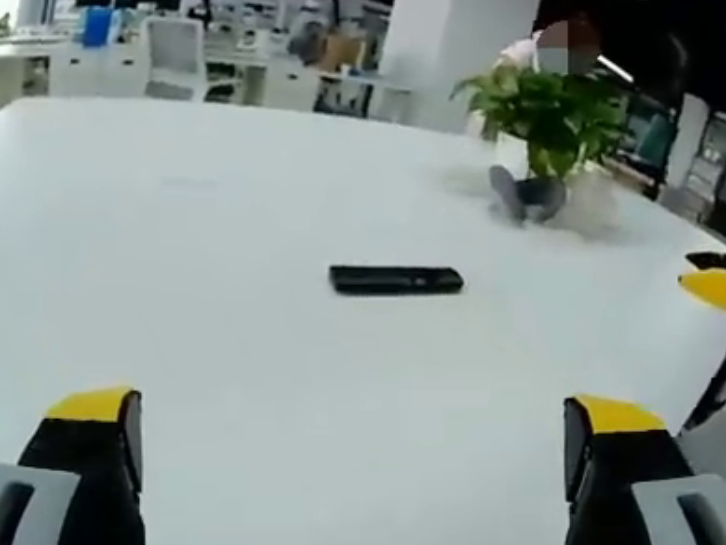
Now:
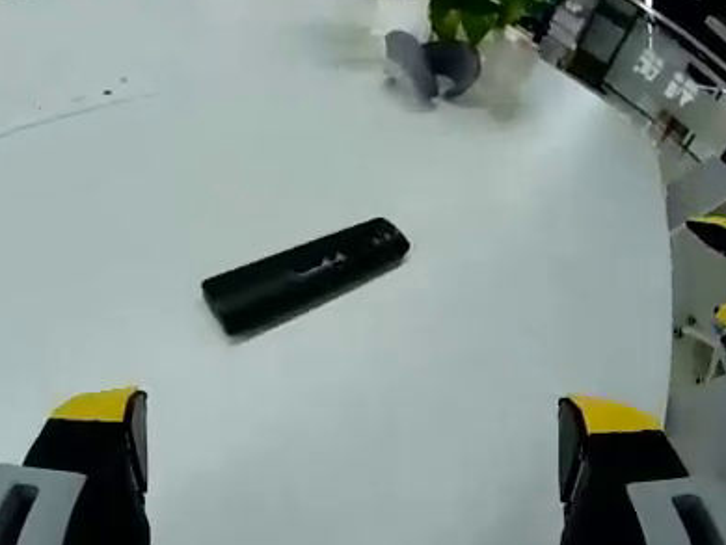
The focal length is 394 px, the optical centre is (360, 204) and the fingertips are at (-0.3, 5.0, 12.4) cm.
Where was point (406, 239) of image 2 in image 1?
[463, 282]
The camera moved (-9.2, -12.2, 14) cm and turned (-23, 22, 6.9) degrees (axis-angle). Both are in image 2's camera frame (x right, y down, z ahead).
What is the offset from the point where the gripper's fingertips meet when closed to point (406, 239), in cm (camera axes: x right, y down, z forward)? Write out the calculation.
Match in image 1: (463, 282)
Lens distortion: small
Corrected for the turn = (463, 282) rotated by (23, -22, -6.9) degrees = (306, 117)
Parallax in y = 117 - 239 = -122 px
Pixels from centre = 117 - 204 = -87 px
Depth = (focal length * move down - pixels from centre * move ahead) / parallax = (394 * (-12.2) - (-87) * 14) / (-122) = (-4806.8 - (-1218)) / (-122) = -3588.8 / (-122) = 29.4 cm
Right of the camera = (x - centre x) * depth / focal length = (406 - 360) * 29.4 / 394 = 3.4 cm
Down from the camera = (y - centre y) * depth / focal length = (239 - 204) * 29.4 / 394 = 2.6 cm
Offset = (right, down, depth) - fingertips = (3.4, 2.6, 29.4) - (-0.3, 5.0, 12.4) = (3.7, -2.4, 17.0) cm
Would closing now pinch that exact spot? no
